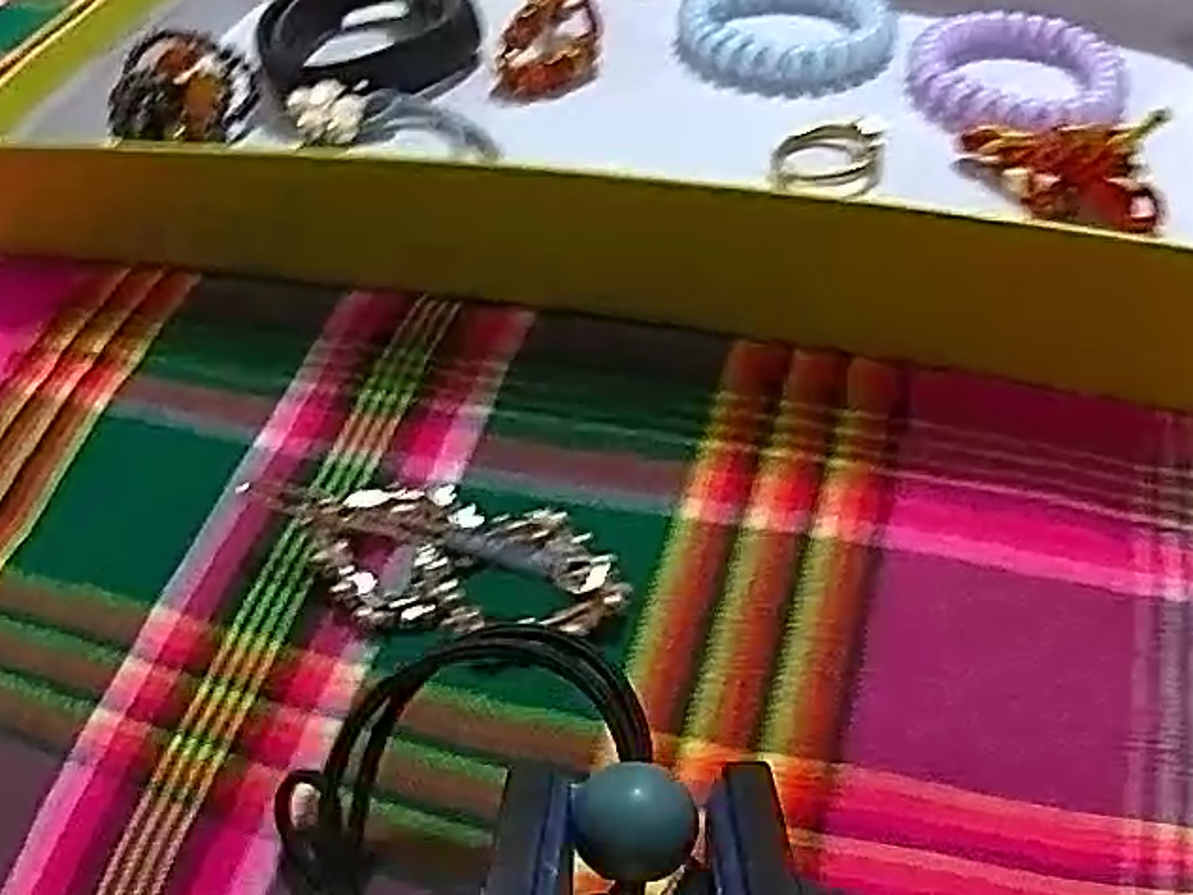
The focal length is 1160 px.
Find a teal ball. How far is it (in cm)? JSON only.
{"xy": [630, 813], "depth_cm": 11.2}
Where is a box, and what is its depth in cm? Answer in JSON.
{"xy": [630, 200], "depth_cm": 17.8}
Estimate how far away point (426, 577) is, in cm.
16.9
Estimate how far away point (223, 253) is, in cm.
21.9
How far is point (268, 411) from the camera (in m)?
0.197
